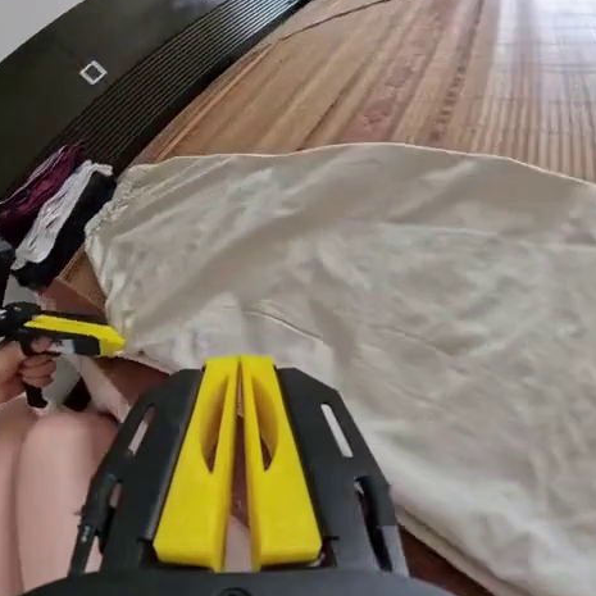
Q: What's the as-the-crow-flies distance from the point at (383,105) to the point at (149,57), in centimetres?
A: 208.9
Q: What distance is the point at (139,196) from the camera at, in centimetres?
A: 108.5
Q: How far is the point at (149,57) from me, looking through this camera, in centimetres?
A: 201.3
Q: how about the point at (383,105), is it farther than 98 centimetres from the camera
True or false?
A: False.
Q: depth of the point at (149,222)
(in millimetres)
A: 963
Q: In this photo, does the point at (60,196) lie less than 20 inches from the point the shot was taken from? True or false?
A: False.
